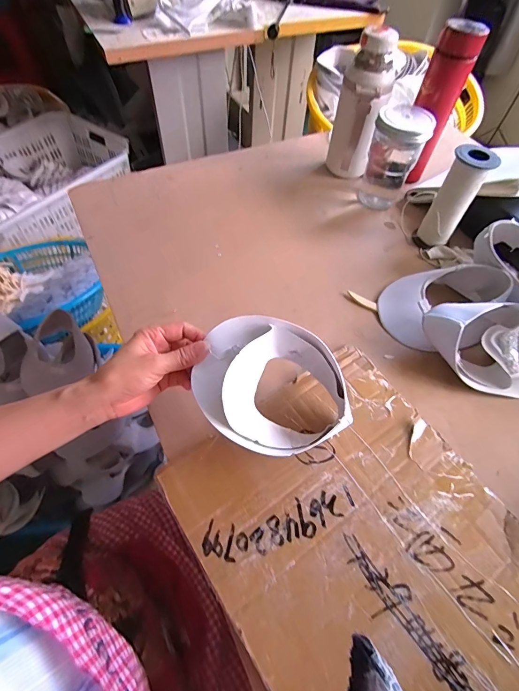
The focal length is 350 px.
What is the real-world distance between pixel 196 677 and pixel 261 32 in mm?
1665

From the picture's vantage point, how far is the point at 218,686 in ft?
1.315

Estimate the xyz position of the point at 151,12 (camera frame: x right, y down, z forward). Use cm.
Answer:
(-36.3, -112.3, 119.4)

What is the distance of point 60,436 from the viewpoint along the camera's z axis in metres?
0.324

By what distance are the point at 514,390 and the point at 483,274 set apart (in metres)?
0.170

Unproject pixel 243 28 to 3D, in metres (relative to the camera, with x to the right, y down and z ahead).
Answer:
(-0.055, -1.073, 1.198)

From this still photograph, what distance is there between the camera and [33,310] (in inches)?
34.82

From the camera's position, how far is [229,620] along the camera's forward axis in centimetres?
29.7

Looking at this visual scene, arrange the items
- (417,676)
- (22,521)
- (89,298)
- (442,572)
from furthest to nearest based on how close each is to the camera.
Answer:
(89,298) > (22,521) > (442,572) > (417,676)

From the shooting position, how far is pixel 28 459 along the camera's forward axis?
324 mm

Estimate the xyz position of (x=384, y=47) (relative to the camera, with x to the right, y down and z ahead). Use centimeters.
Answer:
(18.5, -44.0, 52.3)

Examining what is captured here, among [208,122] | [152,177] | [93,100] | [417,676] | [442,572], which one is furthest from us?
[208,122]

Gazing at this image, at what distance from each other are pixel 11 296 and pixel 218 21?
115.5 centimetres

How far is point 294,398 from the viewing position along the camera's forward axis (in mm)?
410

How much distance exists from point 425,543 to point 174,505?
24.3cm

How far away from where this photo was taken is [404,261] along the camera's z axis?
1.831ft

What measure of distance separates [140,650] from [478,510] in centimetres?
36.7

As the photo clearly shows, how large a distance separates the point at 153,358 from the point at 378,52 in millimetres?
562

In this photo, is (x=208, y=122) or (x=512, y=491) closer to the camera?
(x=512, y=491)

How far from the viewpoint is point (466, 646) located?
0.977 feet

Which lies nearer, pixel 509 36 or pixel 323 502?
pixel 323 502

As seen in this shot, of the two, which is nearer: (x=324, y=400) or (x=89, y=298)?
(x=324, y=400)

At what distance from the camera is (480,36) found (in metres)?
0.505
